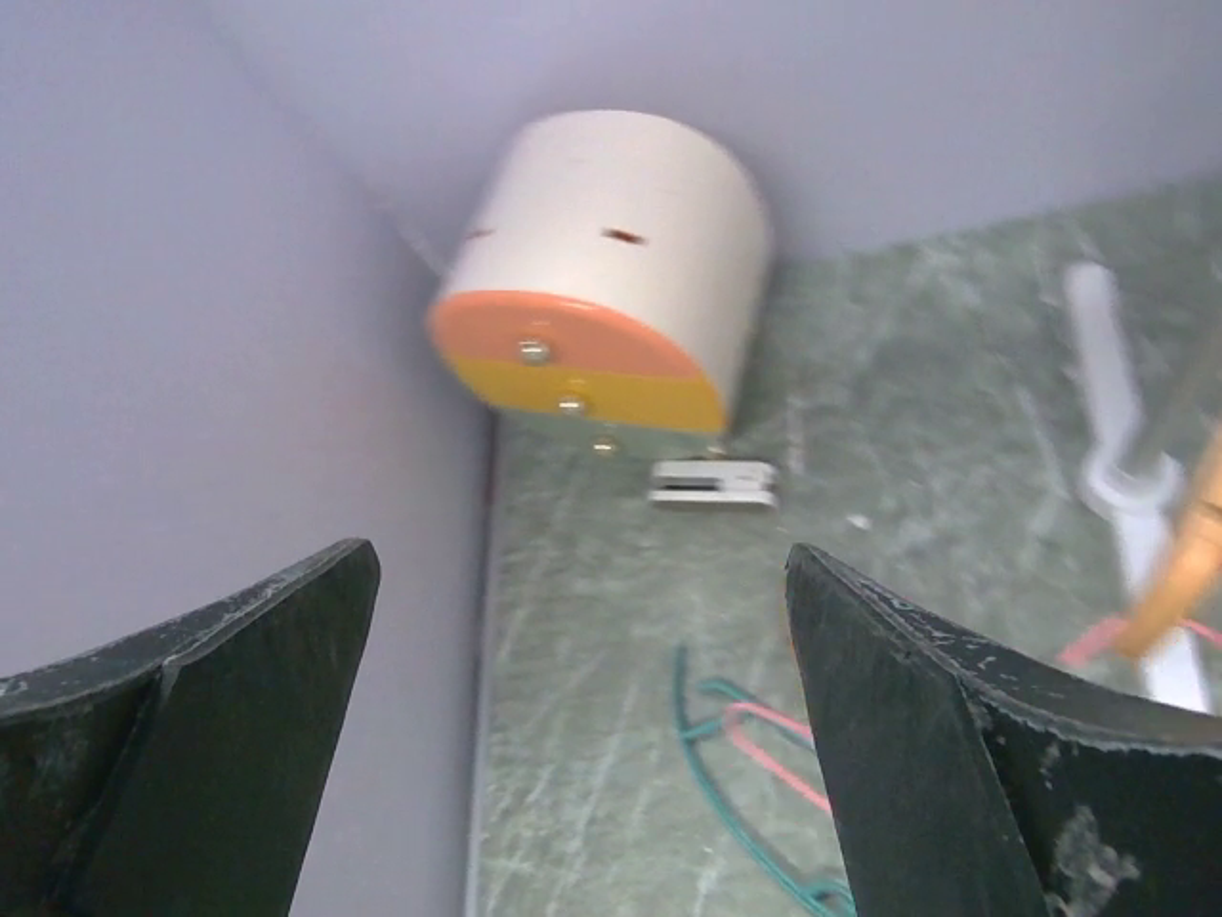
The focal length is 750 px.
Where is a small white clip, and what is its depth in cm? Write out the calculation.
Pixel: (707, 482)
Opposite edges: (652, 483), (774, 485)
Span in pixels = sqrt((774 - 652)^2 + (485 - 483)^2) = 122 px
Actual span ≈ 10.5 cm
Depth = focal length * actual span / span in pixels = 750 * 10.5 / 122 = 64.5 cm
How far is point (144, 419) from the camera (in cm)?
40.6
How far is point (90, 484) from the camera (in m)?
0.37
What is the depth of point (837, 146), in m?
0.61
